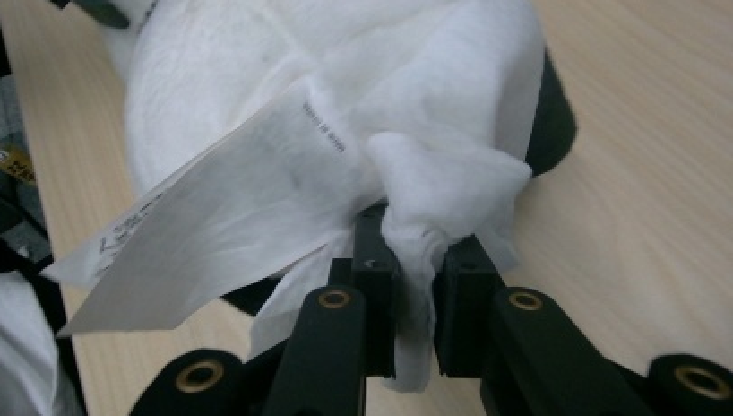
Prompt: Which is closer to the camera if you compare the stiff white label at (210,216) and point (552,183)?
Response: stiff white label at (210,216)

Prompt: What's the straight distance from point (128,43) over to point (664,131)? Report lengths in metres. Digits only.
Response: 0.257

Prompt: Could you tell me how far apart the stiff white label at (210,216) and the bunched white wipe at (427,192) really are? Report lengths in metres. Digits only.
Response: 0.055

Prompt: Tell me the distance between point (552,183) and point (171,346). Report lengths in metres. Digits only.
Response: 0.205

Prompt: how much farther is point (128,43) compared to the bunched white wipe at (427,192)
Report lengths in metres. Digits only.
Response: 0.076

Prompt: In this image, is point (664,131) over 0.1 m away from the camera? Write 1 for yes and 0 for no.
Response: 1

